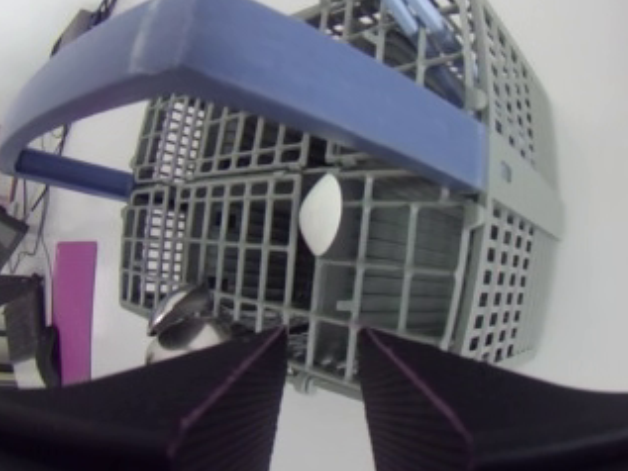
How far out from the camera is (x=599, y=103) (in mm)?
195

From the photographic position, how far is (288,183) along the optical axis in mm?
168

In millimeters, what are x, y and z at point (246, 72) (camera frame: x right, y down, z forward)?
(-11, -25, 66)

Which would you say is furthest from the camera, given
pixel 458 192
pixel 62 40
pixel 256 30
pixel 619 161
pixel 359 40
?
pixel 62 40

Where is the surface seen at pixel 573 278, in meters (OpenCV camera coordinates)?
(0.129, 0.022, 0.198)

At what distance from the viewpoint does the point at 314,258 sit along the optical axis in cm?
15.9

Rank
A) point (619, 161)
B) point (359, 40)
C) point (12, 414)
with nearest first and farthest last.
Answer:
point (12, 414), point (359, 40), point (619, 161)

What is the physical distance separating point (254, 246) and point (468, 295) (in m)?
0.09

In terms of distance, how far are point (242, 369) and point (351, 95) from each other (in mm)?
52

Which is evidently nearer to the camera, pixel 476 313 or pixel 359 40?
pixel 476 313

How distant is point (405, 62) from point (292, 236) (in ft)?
0.24

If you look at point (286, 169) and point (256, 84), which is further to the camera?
point (286, 169)

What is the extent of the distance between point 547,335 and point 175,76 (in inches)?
8.32

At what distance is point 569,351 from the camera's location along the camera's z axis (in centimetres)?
19.4

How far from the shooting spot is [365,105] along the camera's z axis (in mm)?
83

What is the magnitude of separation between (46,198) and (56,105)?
3.267 ft

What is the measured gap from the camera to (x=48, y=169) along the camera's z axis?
214mm

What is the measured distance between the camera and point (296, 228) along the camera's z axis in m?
0.16

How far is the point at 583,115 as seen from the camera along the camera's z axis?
202 mm

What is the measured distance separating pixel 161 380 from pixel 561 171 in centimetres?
21.8

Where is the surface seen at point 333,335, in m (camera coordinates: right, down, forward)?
(0.006, 0.033, 0.148)

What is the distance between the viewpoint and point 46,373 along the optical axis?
26.93 inches

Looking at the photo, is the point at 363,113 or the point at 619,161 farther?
the point at 619,161
